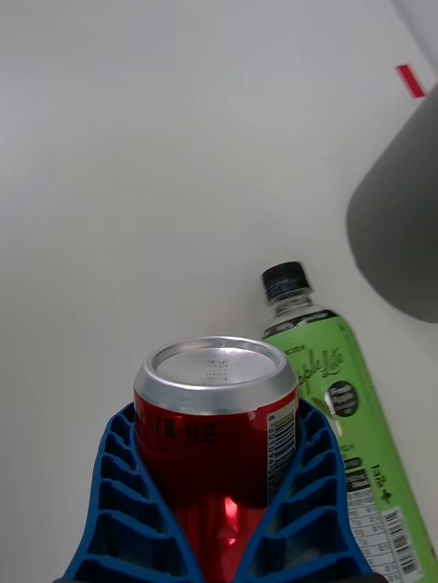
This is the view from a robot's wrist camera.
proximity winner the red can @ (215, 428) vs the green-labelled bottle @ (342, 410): red can
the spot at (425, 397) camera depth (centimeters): 28.1
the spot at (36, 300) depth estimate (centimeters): 25.0
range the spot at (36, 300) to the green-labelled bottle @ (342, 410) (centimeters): 21.3
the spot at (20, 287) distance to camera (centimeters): 25.1
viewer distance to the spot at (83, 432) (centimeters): 23.0
